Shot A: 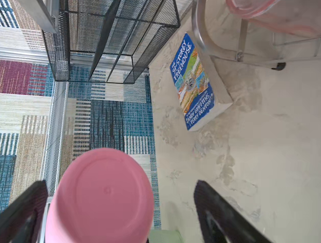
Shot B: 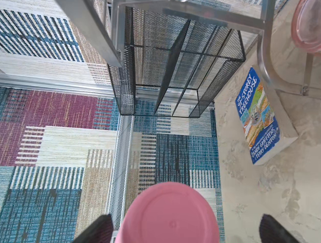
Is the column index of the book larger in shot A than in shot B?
no
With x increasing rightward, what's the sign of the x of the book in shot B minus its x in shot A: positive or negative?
positive
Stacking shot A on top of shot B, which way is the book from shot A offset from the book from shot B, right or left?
left
